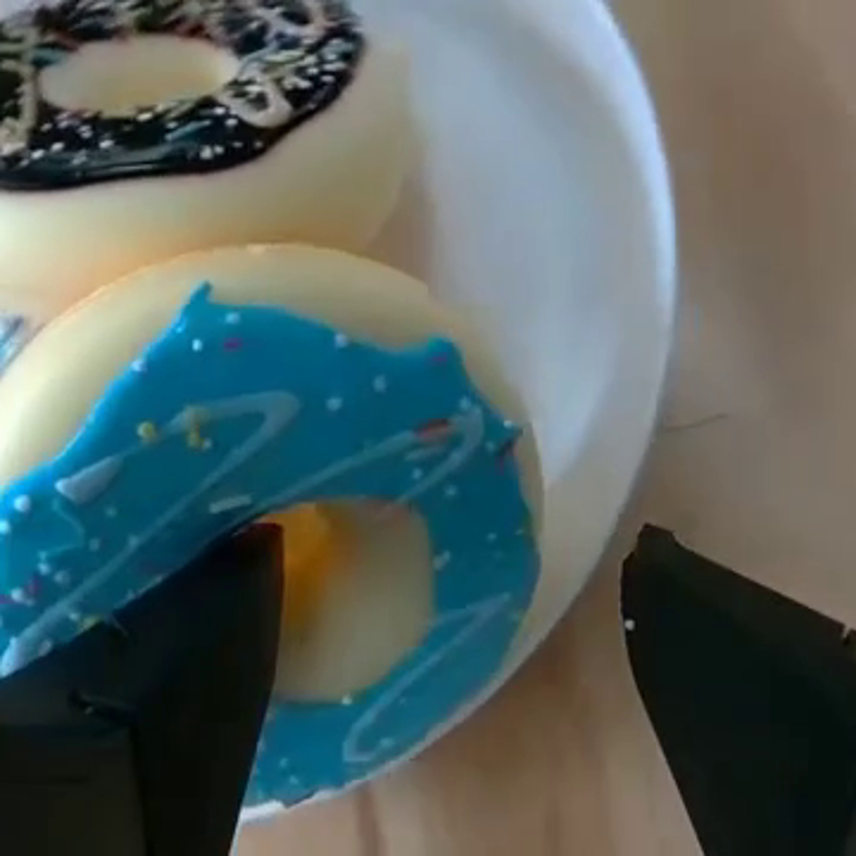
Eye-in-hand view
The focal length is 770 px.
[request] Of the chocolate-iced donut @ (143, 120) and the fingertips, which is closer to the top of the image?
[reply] The chocolate-iced donut @ (143, 120).
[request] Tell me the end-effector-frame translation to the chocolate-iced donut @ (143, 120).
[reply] 4.3 cm left, 6.0 cm up, 1.1 cm forward.
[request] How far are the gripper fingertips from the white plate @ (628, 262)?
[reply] 6.5 cm.
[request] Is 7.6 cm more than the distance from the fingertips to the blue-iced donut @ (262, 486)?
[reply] Yes.
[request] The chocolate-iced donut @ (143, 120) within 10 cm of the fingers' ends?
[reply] Yes.
